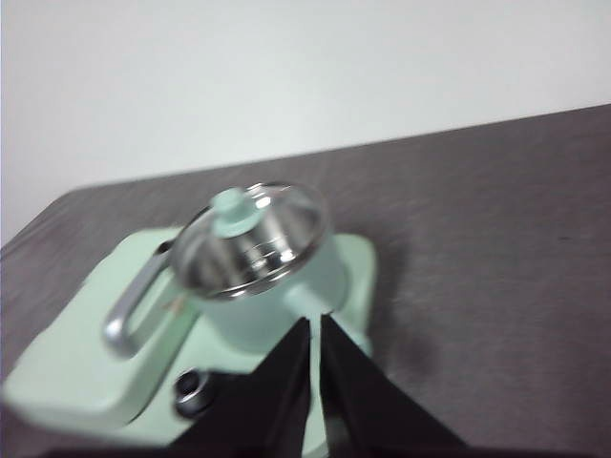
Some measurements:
How do the spot at pixel x=223, y=198 and the spot at pixel x=126, y=88 compare, which is closer to the camera? Reply in plain English. Answer: Of the spot at pixel x=223, y=198 and the spot at pixel x=126, y=88, the lower depth value goes to the spot at pixel x=223, y=198.
How do the spot at pixel x=222, y=444 and the spot at pixel x=101, y=44 compare, which is closer to the camera? Reply in plain English. Answer: Of the spot at pixel x=222, y=444 and the spot at pixel x=101, y=44, the lower depth value goes to the spot at pixel x=222, y=444.
How far is the spot at pixel x=69, y=22 from me, looking through this camera? (in centimetres) Reply in plain English. Answer: Seen from the camera, the spot at pixel x=69, y=22 lies at a depth of 78.1 cm.
For this image, determine the depth of the spot at pixel x=173, y=223. (in centimetres) Reply in plain English. Answer: The spot at pixel x=173, y=223 is at a depth of 76.8 cm.
What is the depth value of the spot at pixel x=189, y=133? (in centimetres) Reply in plain English. Answer: The range from the camera to the spot at pixel x=189, y=133 is 87.1 cm.
